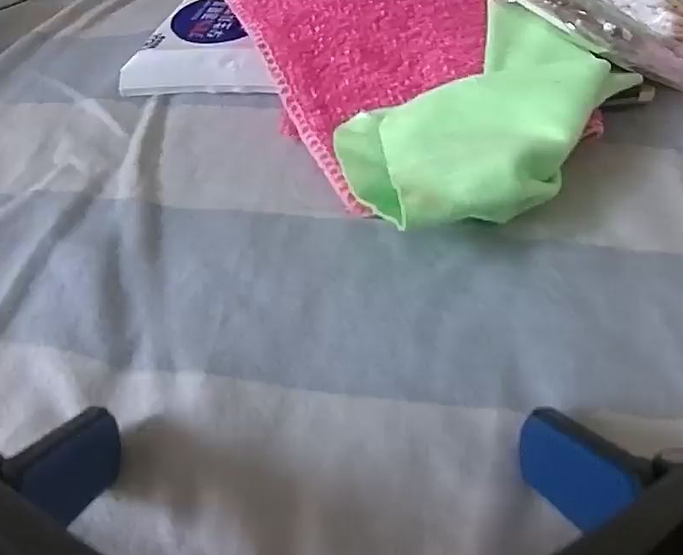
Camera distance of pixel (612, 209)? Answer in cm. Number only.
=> 20
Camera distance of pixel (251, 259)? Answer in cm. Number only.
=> 18
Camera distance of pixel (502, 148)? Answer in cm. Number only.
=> 18
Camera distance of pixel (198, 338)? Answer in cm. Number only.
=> 17
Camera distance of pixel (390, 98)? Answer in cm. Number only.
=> 22
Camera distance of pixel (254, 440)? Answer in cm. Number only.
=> 15
